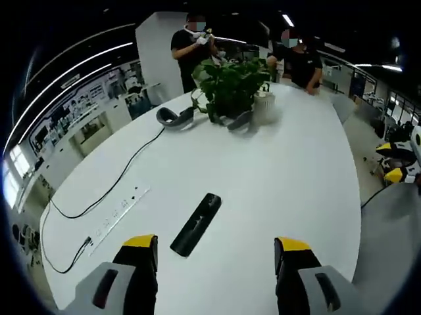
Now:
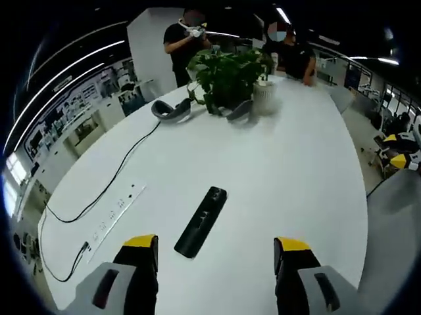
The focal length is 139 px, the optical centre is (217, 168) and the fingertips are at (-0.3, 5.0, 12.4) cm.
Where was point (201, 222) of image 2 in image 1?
[196, 224]
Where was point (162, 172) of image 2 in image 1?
[164, 177]
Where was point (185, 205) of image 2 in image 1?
[182, 208]
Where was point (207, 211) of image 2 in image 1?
[202, 215]
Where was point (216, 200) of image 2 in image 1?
[211, 205]
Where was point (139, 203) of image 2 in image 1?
[142, 204]
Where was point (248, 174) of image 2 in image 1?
[244, 182]
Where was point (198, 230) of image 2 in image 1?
[193, 232]
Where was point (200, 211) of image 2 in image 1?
[196, 215]
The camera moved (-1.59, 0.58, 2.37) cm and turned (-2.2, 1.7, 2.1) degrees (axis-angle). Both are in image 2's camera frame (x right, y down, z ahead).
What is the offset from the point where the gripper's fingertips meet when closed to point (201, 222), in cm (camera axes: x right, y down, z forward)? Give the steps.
In image 1: (196, 224)
Lens distortion: small
Corrected for the turn = (196, 224) rotated by (2.2, -1.7, -2.1) degrees = (194, 219)
Shift in x = 194 - 201 = -7 px, too small to triangulate
Depth by eye ≈ 23.7 cm
Right of the camera ≈ -2.9 cm
Down from the camera ≈ 9.7 cm
From the fingertips = (right, down, depth) - fingertips = (-2.9, 9.7, 23.7) - (-0.3, 5.0, 12.4) = (-2.6, 4.7, 11.3) cm
Between the fingers? no
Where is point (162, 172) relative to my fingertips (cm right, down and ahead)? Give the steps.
In image 1: (164, 177)
Lens distortion: small
Corrected for the turn = (164, 177) rotated by (2.2, -1.7, -2.1) degrees = (160, 174)
Shift in x = 160 - 162 = -2 px, too small to triangulate
Depth by eye ≈ 34.4 cm
Right of the camera ≈ -14.3 cm
Down from the camera ≈ 0.9 cm
From the fingertips = (right, down, depth) - fingertips = (-14.3, 0.9, 34.4) - (-0.3, 5.0, 12.4) = (-14.0, -4.1, 22.0) cm
Between the fingers? no
